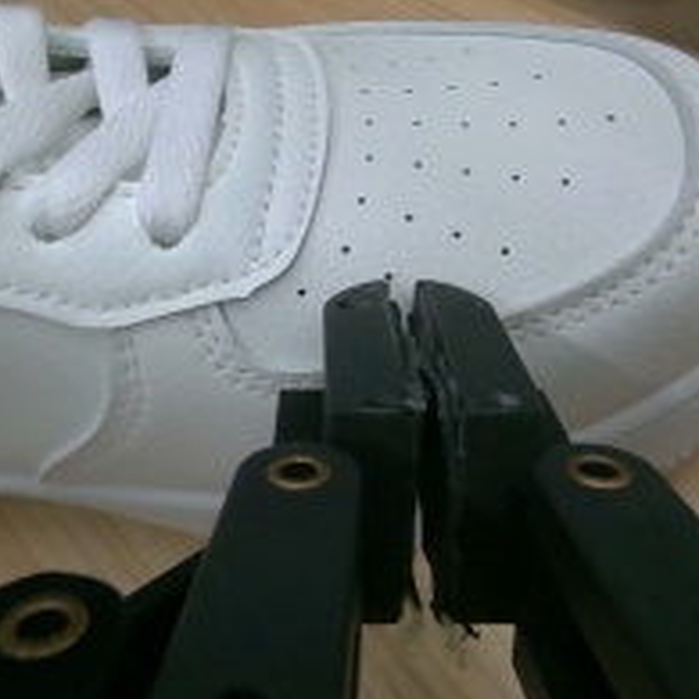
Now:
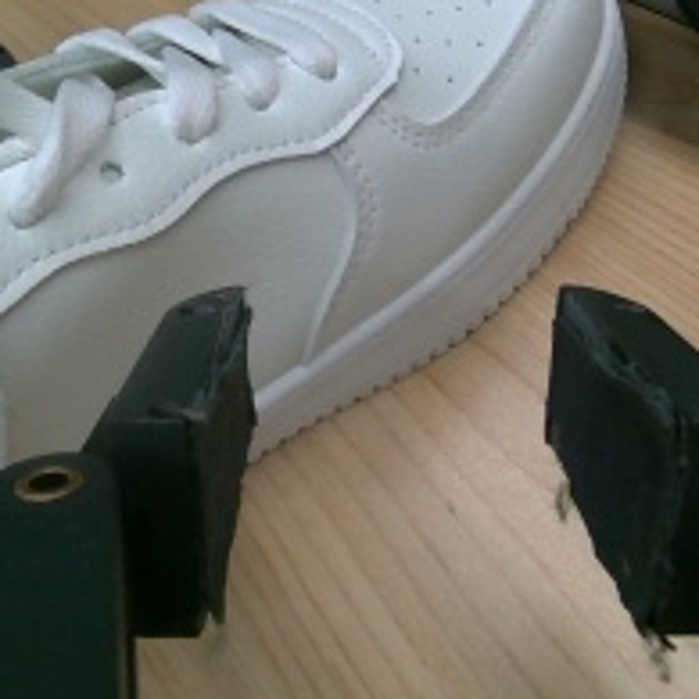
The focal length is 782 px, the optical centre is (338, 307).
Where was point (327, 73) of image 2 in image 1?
moved
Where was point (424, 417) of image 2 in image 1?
hidden
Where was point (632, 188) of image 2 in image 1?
hidden
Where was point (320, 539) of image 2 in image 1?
hidden
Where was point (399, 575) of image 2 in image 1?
hidden
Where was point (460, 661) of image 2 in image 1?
hidden
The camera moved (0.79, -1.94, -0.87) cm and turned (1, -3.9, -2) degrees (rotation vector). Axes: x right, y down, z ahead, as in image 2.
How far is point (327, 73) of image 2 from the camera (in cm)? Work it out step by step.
Same point in image 1: it moved, so can't triangulate
Depth ~ 15.1 cm
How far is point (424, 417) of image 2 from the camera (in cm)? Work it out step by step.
Same point in image 1: hidden, so can't triangulate
Depth ~ 18.0 cm
